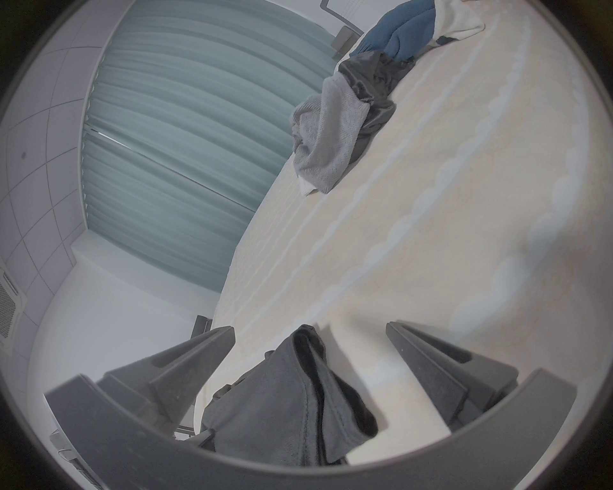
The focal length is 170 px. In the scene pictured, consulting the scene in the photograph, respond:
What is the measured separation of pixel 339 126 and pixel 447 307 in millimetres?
233

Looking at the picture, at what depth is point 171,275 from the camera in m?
2.048

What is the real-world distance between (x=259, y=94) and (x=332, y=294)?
149.4 centimetres

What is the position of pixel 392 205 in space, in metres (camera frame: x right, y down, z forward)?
(0.073, -0.033, 0.129)

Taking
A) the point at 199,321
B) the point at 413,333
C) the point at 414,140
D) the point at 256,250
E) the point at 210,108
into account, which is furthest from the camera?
the point at 199,321

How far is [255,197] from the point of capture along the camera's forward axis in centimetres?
149.4

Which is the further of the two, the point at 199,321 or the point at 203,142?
the point at 199,321

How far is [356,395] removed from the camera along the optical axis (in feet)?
0.274

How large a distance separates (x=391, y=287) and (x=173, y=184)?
1.929 metres

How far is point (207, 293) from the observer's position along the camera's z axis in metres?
2.258

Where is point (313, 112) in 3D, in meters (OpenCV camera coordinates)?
(0.011, -0.211, 0.219)

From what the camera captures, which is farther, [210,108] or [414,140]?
[210,108]

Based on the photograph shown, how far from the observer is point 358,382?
0.088m

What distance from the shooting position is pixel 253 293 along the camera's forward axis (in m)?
0.369

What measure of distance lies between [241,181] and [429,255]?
157.3cm

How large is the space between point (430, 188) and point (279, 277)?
0.239 meters

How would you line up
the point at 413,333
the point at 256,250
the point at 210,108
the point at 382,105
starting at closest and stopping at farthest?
the point at 413,333 → the point at 382,105 → the point at 256,250 → the point at 210,108

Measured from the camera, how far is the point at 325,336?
13.2 cm

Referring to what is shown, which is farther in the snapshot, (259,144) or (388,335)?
(259,144)

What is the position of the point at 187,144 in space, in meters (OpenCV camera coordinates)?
(-1.038, -0.881, 1.108)

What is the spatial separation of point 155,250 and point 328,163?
8.399 feet

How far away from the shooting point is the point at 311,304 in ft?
0.555

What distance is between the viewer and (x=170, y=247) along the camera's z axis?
1.743m
